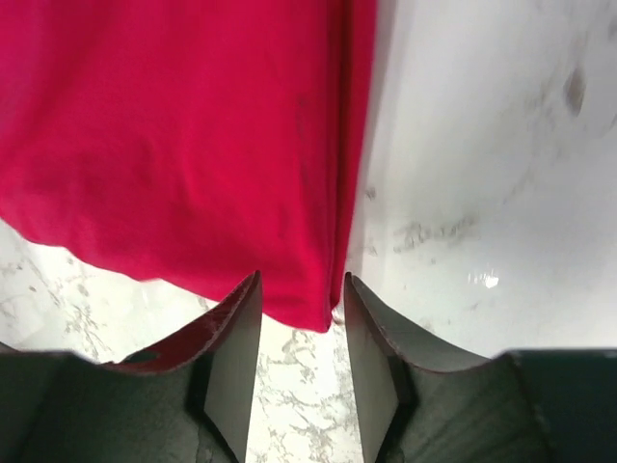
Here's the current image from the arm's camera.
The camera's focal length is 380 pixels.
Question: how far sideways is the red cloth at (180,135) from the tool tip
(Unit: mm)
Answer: The left/right gap between the gripper fingers and the red cloth at (180,135) measures 58 mm left.

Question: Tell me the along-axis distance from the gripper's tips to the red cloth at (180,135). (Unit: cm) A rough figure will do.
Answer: The approach-axis offset between the TCP and the red cloth at (180,135) is 7 cm.

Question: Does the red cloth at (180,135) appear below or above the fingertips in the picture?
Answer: In the picture, the red cloth at (180,135) is above the fingertips.

